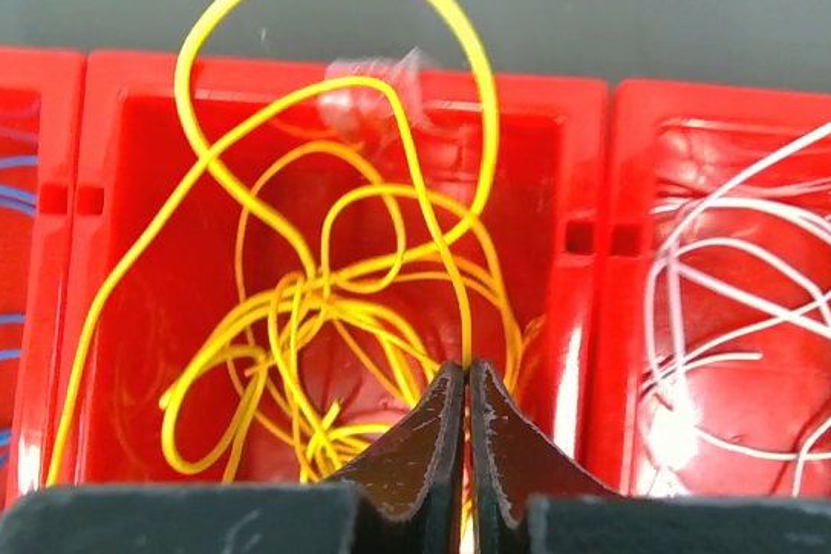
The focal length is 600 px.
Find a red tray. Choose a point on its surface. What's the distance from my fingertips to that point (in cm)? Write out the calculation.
Where the fingertips would meet: at (468, 372), depth ≈ 14.9 cm
Red tray: at (35, 83), depth ≈ 13.6 cm
Ahead = object depth − fingertip depth = 13.6 − 14.9 = -1.3 cm
Right of the fingertips ≈ -9.9 cm
Down from the fingertips ≈ -6.8 cm
Distance = √(ahead² + right² + down²) = √((-1.3)² + (-9.9)² + (-6.8)²) = 12.1 cm
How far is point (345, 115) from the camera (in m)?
0.134
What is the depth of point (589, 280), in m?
0.128
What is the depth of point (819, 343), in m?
0.197
